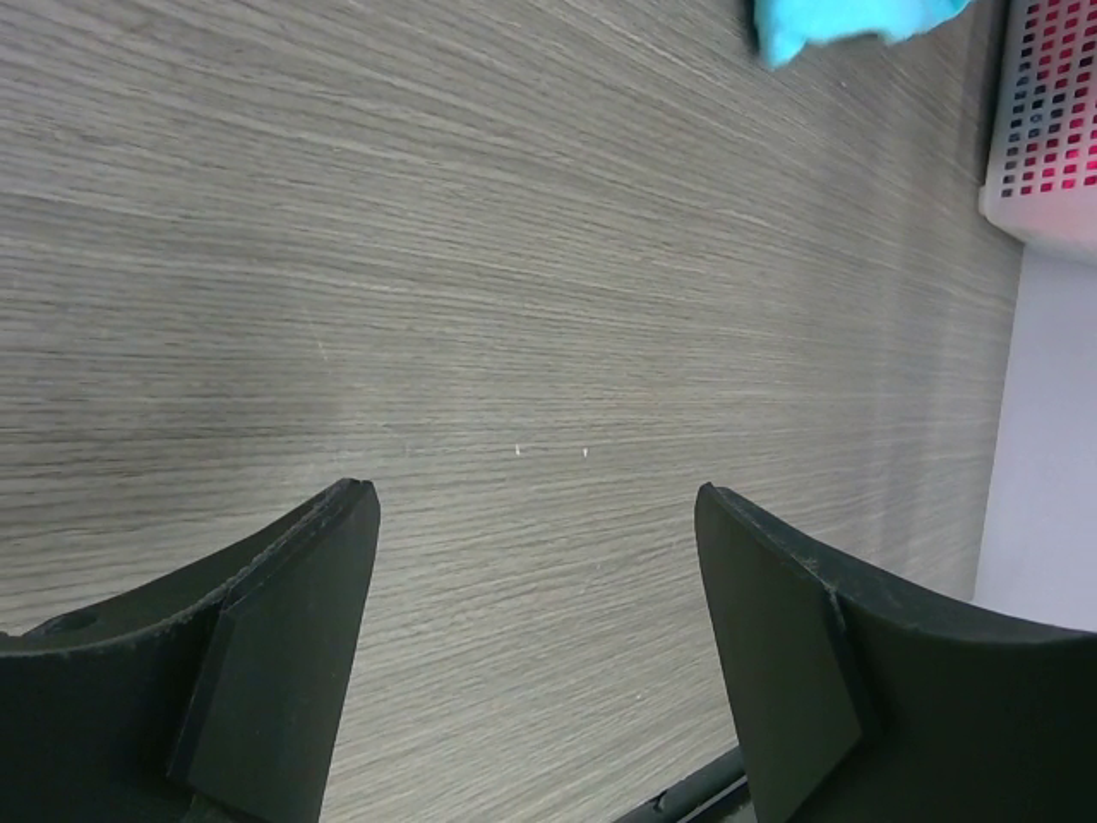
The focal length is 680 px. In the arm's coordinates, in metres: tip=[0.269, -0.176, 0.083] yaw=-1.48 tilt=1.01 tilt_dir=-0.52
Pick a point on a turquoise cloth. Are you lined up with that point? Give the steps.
Turquoise cloth: pixel (791, 24)
Spot straight below the gripper: (377, 458)
Gap right in the image ≈ 0.187 m
Gap up in the image ≈ 0.172 m
Image right, in the arm's axes = (cos(yaw), sin(yaw)) = (cos(-1.48), sin(-1.48)) = (0.091, -0.996)
Image up, in the arm's axes = (-sin(yaw), cos(yaw)) = (0.996, 0.091)
Move = gap right * image right + gap up * image up = 0.187 * (0.091, -0.996) + 0.172 * (0.996, 0.091) = (0.188, -0.171) m
Goal = tip + move = (0.269, -0.176) + (0.188, -0.171) = (0.457, -0.347) m
Length of the move = sqrt(0.188^2 + (-0.171)^2) = 0.254 m
Lined up (within 0.02 m)? 0.254 >= 0.02, so no
